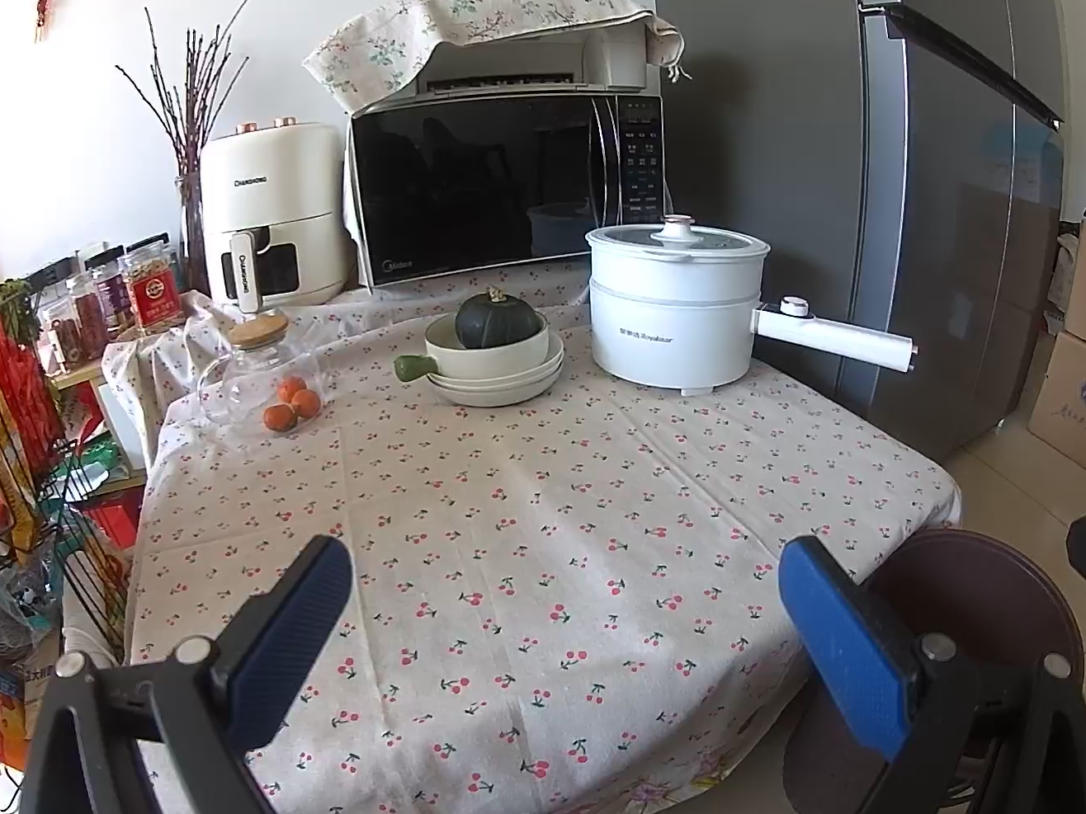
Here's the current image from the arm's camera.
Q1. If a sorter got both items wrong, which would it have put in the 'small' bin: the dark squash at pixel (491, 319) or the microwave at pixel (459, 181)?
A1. The microwave

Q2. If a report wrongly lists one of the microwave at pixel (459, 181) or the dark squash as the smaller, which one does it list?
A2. The microwave

